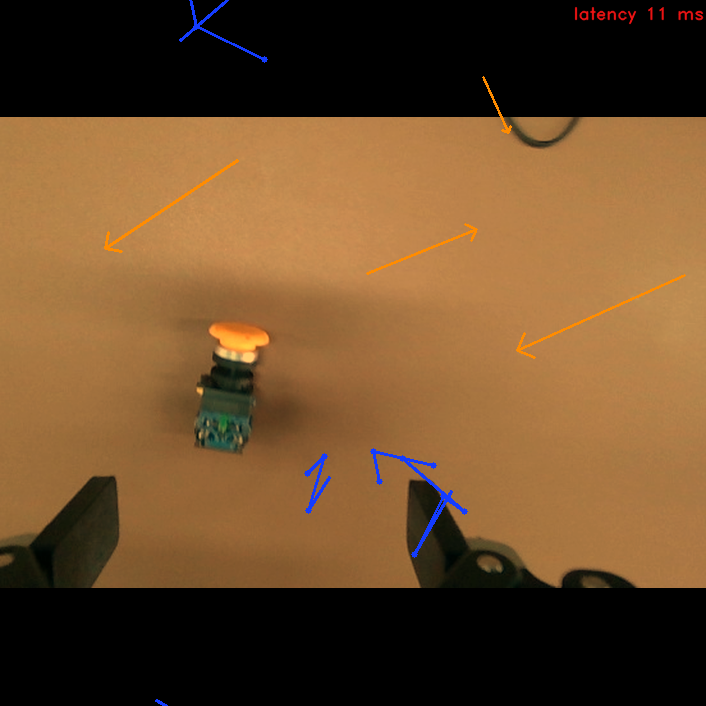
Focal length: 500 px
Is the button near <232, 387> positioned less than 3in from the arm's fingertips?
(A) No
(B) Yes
A
